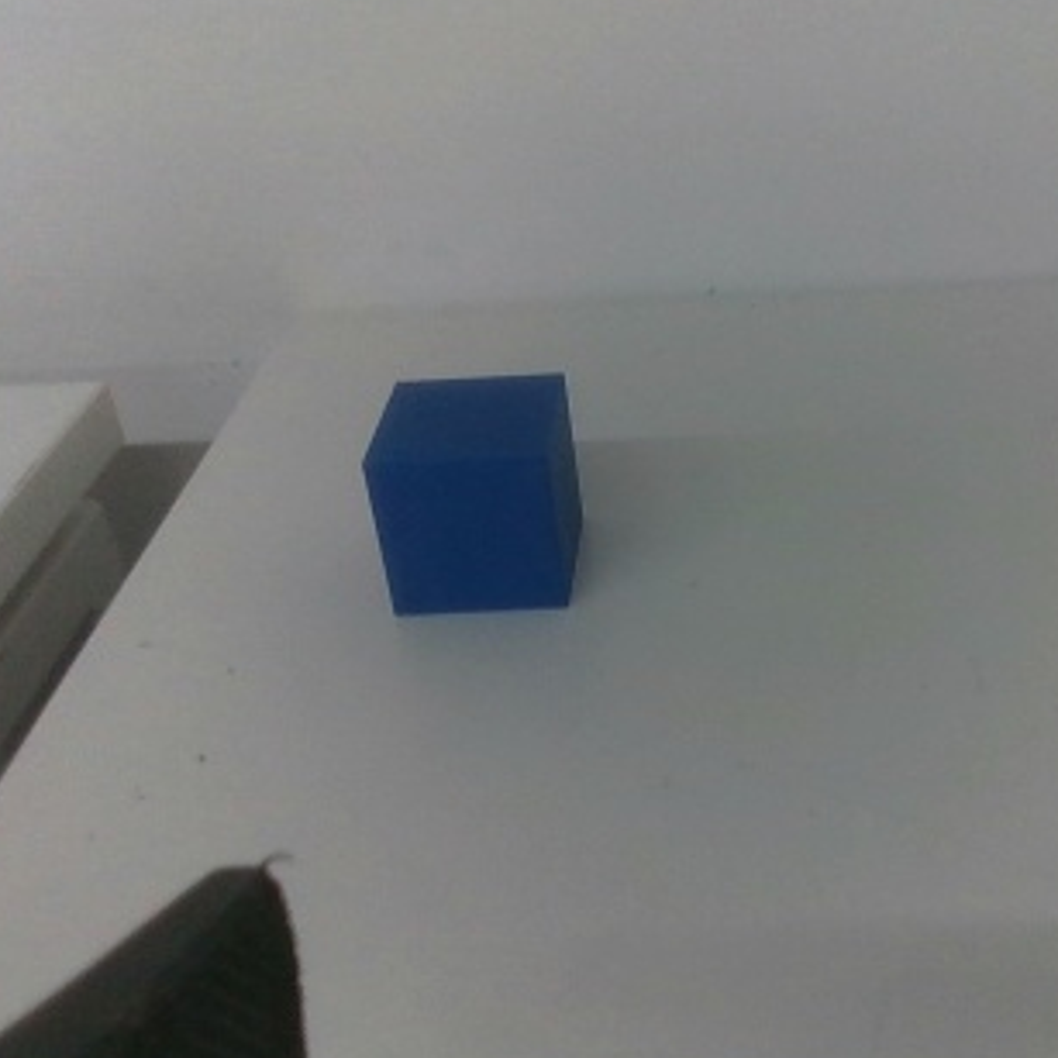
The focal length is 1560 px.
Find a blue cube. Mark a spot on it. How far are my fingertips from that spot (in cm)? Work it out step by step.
Where the fingertips would meet: pixel (774, 972), depth ≈ 11.9 cm
Blue cube: pixel (466, 460), depth ≈ 40.5 cm
Ahead = object depth − fingertip depth = 40.5 − 11.9 = 28.6 cm
Right of the fingertips ≈ -7.0 cm
Down from the fingertips ≈ -5.9 cm
Distance = √(ahead² + right² + down²) = √(28.6² + (-7.0)² + (-5.9)²) = 30.0 cm
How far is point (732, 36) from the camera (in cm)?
56.3
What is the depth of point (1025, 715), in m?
0.39
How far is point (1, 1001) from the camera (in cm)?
32.7
